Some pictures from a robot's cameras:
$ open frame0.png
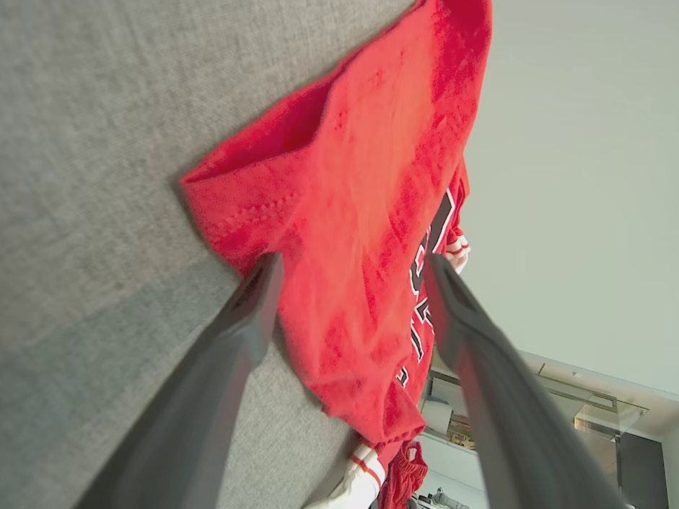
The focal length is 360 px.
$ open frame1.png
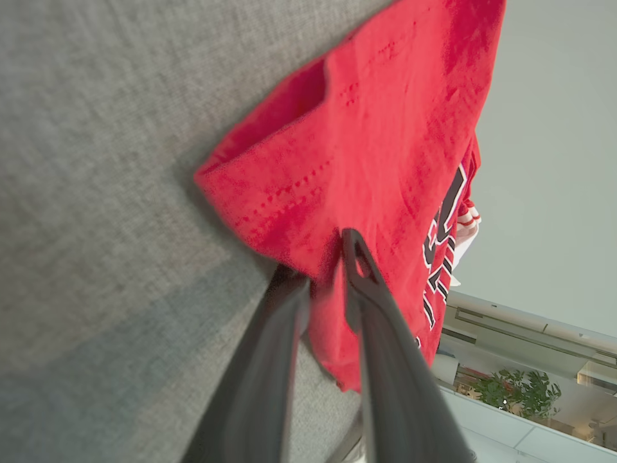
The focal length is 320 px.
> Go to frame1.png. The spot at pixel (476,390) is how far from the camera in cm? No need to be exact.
385
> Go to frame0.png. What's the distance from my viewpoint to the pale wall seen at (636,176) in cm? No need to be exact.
56
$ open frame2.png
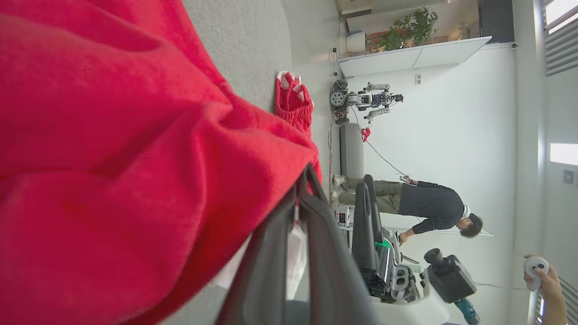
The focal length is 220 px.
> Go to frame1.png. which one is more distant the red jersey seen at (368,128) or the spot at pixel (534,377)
spot at pixel (534,377)
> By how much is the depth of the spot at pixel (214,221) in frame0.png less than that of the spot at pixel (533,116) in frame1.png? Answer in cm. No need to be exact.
45
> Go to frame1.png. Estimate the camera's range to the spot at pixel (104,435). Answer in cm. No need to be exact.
7
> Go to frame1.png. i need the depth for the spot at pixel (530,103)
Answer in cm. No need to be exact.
53
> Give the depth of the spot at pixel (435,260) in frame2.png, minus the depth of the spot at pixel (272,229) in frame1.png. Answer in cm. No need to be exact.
11
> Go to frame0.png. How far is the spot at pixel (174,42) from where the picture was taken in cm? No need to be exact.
7
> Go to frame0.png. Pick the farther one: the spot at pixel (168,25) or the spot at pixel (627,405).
spot at pixel (627,405)
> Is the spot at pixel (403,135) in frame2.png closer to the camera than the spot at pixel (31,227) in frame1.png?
no
